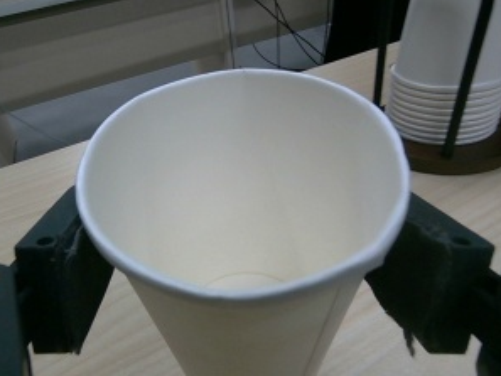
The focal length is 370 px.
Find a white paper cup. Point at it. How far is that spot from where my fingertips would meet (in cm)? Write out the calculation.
Where the fingertips would meet: at (237, 194), depth: about 11.2 cm
White paper cup: at (242, 186), depth: about 11.5 cm
Ahead = object depth - fingertip depth = 11.5 - 11.2 = 0.3 cm
Right of the fingertips: about 0.2 cm
Down from the fingertips: about -0.3 cm
Total distance = sqrt(ahead^2 + right^2 + down^2) = sqrt(0.3^2 + 0.2^2 + (-0.3)^2) = 0.5 cm
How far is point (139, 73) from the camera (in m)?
1.65
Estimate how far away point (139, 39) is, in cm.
157.8
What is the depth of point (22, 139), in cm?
204.0
